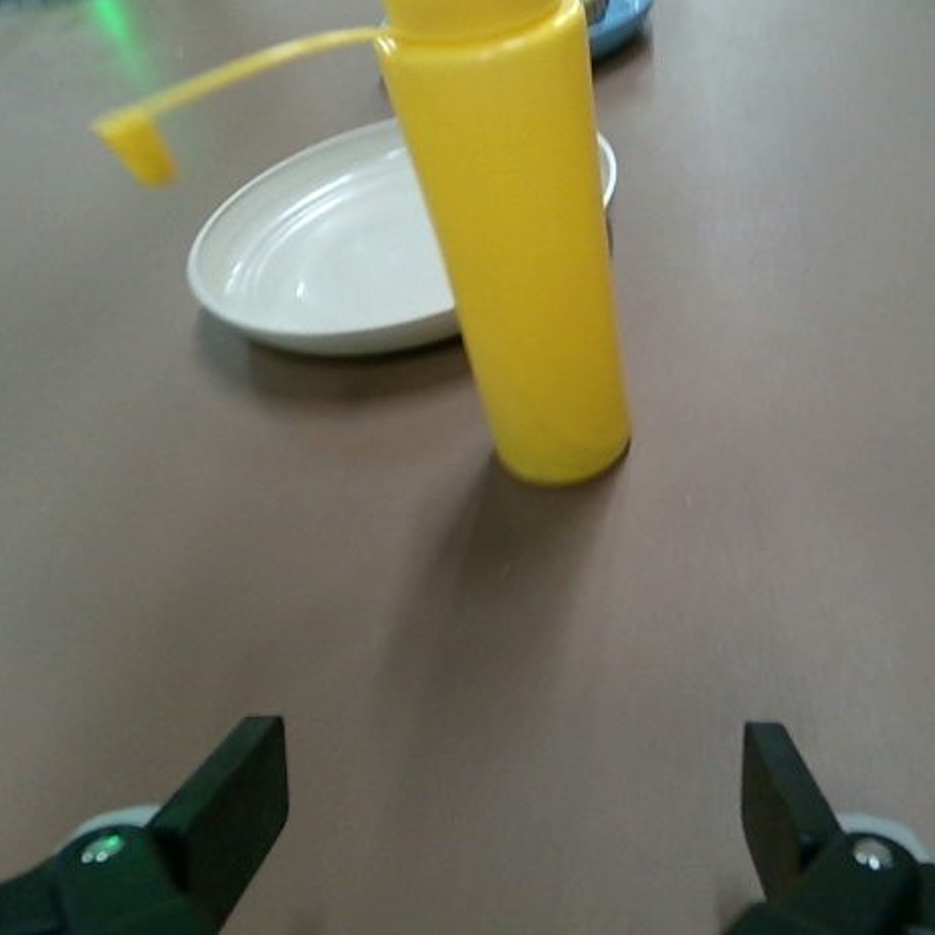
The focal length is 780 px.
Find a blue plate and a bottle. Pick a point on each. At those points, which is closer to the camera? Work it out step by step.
Blue plate: at (618, 31), depth ≈ 50.1 cm
Bottle: at (483, 51), depth ≈ 15.3 cm
Depths: 15.3 < 50.1
Closer to the camera: bottle
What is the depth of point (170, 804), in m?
0.12
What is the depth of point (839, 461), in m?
0.24
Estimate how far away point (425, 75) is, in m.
0.16
